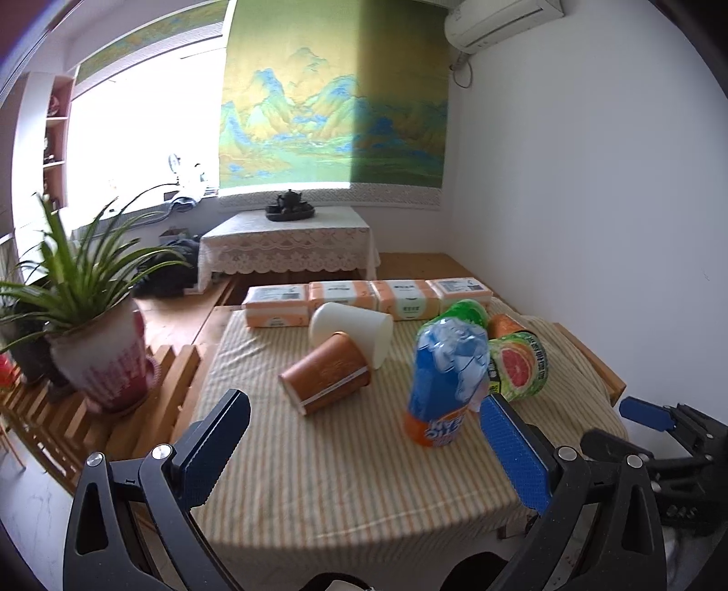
Q1. Is it more than 2 ft from the camera to point (462, 79)? Answer in JSON.
A1. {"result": true}

Q2. Which one's nearer, point (333, 203) or point (345, 293)? Answer in JSON.
A2. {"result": "point (345, 293)"}

Q3. Find the distance between the wall hanging at (332, 96) and the camera. Measure in feet. A rough figure will do. Answer in JSON.
A3. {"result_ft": 4}

Q4. Is point (392, 406) or is point (432, 332) the farther one from the camera? Answer in JSON.
A4. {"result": "point (392, 406)"}

Q5. From the camera, how far is point (375, 119)? Measure in feet. A rough figure will do. Answer in JSON.
A5. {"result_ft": 5}

